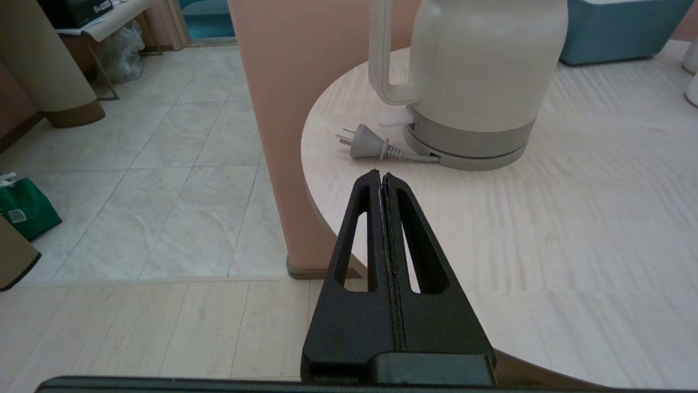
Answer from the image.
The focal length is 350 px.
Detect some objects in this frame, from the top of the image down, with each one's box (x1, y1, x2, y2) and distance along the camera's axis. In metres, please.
- white electric kettle: [369, 0, 568, 170]; 0.293 m
- blue plastic bin: [561, 0, 694, 65]; 0.474 m
- clear plastic bag: [97, 20, 145, 84]; 1.944 m
- white cup: [683, 37, 698, 74]; 0.479 m
- white side table: [302, 41, 698, 389]; 0.275 m
- white cup: [685, 74, 698, 106]; 0.430 m
- green bag: [0, 174, 62, 241]; 1.239 m

